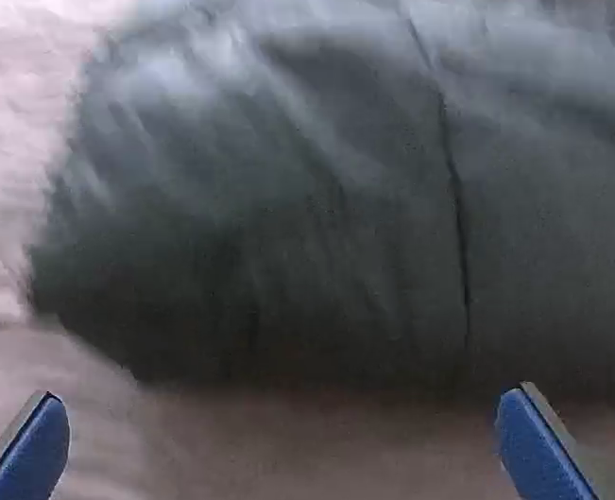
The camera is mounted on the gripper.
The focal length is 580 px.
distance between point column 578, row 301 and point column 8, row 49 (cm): 34.5
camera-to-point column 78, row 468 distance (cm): 17.4
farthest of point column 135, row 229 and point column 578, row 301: point column 578, row 301
